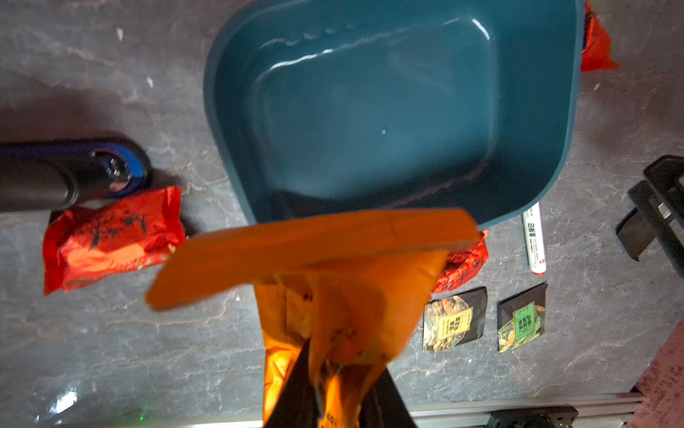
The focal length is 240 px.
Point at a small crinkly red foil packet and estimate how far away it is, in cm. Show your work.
Pixel: (124, 237)
Opposite edges: (105, 207), (119, 272)
Size in the image = √((119 − 105)² + (272 − 207)²) = 66 px
Physical size ≈ 4.3 cm
Depth = focal length × physical size ÷ size in the image = 240 × 4.3 ÷ 66 = 15.6 cm
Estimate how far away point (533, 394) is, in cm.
41.3
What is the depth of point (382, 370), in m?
0.066
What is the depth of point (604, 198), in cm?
30.5
